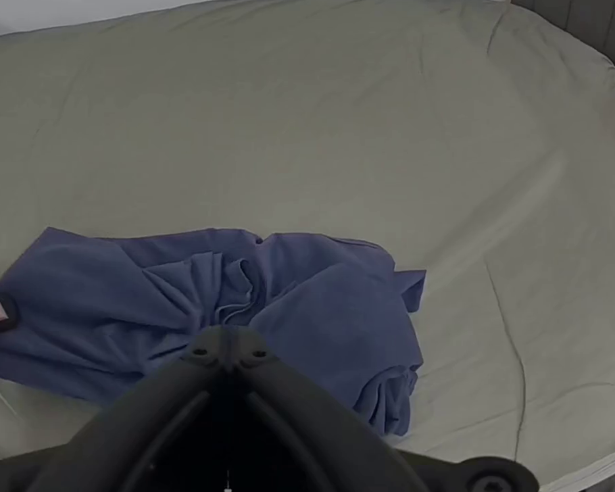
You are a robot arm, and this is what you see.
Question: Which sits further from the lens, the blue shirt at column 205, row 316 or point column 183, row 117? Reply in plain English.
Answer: Between point column 183, row 117 and the blue shirt at column 205, row 316, the greater distance from the camera belongs to point column 183, row 117.

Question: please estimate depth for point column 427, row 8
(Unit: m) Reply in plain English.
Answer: Point column 427, row 8 has a depth from the camera of 0.859 m.

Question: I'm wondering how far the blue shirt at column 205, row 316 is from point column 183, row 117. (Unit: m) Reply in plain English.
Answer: Measured in 3D, the distance from point column 183, row 117 to the blue shirt at column 205, row 316 is 0.357 m.

